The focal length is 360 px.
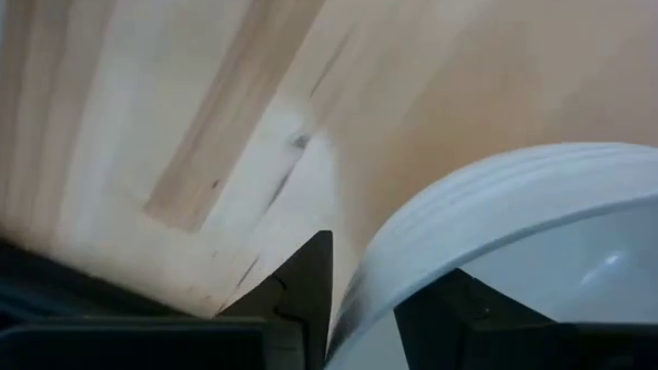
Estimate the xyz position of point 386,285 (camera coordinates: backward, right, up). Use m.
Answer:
(-0.076, 0.012, -0.021)

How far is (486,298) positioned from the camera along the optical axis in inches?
2.54

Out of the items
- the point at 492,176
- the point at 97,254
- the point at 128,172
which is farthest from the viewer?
the point at 97,254

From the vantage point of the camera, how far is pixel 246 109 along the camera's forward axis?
134mm

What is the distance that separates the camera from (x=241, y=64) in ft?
0.413

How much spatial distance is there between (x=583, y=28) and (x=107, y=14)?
157mm

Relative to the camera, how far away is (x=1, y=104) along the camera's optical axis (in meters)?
0.137

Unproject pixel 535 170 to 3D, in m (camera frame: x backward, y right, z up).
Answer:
(-0.077, 0.045, 0.003)

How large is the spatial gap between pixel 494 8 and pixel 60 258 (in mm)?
216

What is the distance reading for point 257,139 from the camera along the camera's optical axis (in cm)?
14.0

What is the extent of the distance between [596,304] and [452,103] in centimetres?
8.9

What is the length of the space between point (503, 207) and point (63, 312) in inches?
7.65

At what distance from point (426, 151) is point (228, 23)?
84 mm

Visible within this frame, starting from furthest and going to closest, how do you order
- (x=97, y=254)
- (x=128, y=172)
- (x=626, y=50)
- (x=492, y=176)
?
(x=97, y=254), (x=128, y=172), (x=626, y=50), (x=492, y=176)

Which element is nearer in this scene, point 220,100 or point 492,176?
point 492,176

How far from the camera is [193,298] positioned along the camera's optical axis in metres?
0.187

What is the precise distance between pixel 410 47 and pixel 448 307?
0.090 meters

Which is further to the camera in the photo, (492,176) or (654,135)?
(654,135)

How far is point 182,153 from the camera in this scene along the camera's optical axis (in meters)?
0.144

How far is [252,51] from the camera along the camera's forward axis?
0.123 meters

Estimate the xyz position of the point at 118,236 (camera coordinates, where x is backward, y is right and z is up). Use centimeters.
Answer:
(-16.8, -9.8, -2.4)

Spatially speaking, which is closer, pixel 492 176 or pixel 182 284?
pixel 492 176

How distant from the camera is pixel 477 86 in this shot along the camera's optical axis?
126 mm
